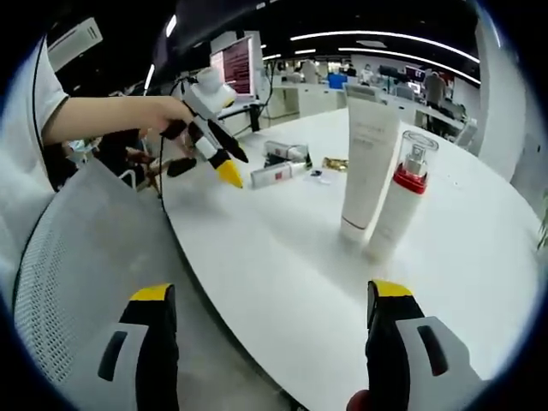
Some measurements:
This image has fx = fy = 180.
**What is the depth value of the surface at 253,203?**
Close to 13.4 in.

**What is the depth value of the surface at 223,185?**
Close to 15.8 in.

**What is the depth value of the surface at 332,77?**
Close to 83.6 in.

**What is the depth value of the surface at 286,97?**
Close to 138.2 in.

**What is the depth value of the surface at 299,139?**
Close to 22.4 in.

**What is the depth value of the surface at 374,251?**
Close to 8.1 in.

